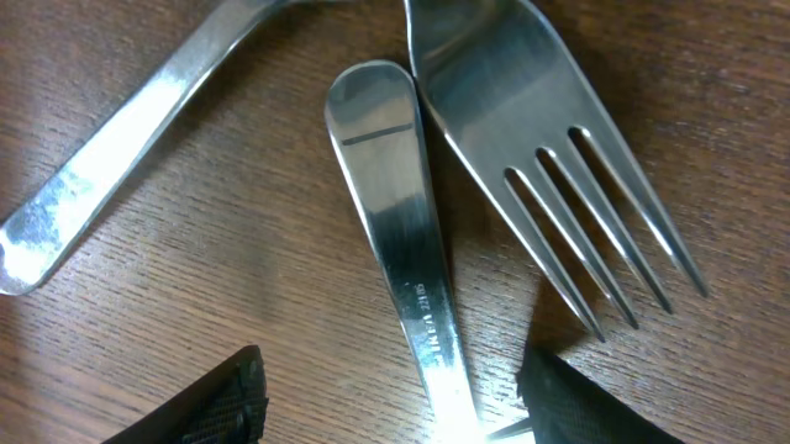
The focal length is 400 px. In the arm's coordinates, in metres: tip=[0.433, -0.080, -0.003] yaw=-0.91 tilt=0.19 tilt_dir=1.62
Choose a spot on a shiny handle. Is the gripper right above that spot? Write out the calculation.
Shiny handle: pixel (42, 228)
Going straight down, the gripper lands at: (395, 348)
Gap right in the picture ≈ -0.099 m
Gap up in the picture ≈ 0.026 m
Picture right, in the arm's axes = (cos(yaw), sin(yaw)) = (cos(-0.91), sin(-0.91)) = (0.614, -0.790)
Picture up, in the arm's axes = (-sin(yaw), cos(yaw)) = (0.790, 0.614)
Move = gap right × picture right + gap up × picture up = -0.099 × (0.614, -0.790) + 0.026 × (0.790, 0.614) = (-0.040, 0.094) m
Target = tip + move = (0.433, -0.080) + (-0.040, 0.094) = (0.393, 0.014) m
Length of the move = √((-0.040)² + 0.094²) = 0.102 m
Lined up (within 0.02 m)? 0.102 ≥ 0.02, so no
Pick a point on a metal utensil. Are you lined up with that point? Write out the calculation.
Metal utensil: pixel (372, 111)
Going straight down, the gripper lands at: (395, 348)
Gap right in the picture ≈ -0.004 m
Gap up in the picture ≈ 0.058 m
Picture right, in the arm's axes = (cos(yaw), sin(yaw)) = (cos(-0.91), sin(-0.91)) = (0.614, -0.790)
Picture up, in the arm's axes = (-sin(yaw), cos(yaw)) = (0.790, 0.614)
Move = gap right × picture right + gap up × picture up = -0.004 × (0.614, -0.790) + 0.058 × (0.790, 0.614) = (0.043, 0.039) m
Target = tip + move = (0.433, -0.080) + (0.043, 0.039) = (0.476, -0.041) m
Length of the move = √(0.043² + 0.039²) = 0.058 m
Lined up (within 0.02 m)? 0.058 ≥ 0.02, so no
